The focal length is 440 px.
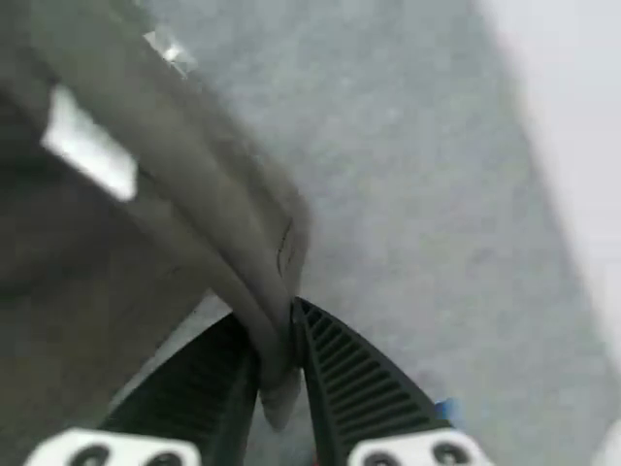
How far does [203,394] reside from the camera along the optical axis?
0.089 m

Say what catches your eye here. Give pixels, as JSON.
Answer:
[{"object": "white label", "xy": [92, 156]}]

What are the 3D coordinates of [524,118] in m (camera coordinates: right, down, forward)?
(0.153, -0.086, 0.329)

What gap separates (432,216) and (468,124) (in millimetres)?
68

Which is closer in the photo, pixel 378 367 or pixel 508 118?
pixel 378 367

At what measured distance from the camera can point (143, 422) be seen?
0.079m

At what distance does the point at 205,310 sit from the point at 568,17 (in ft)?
1.168

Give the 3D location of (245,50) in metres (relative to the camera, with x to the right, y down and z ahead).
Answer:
(-0.033, -0.080, 0.193)

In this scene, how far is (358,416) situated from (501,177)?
0.273 meters

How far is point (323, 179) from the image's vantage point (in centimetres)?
22.3

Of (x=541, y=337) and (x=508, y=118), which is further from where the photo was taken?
(x=541, y=337)

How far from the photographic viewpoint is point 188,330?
179 millimetres

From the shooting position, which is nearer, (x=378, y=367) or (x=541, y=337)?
(x=378, y=367)

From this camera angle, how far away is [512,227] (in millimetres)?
331

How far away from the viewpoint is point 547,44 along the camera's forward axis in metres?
0.339

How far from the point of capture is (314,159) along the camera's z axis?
21.9 centimetres

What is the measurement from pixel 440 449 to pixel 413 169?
0.205m

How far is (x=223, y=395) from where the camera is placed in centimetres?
9.0
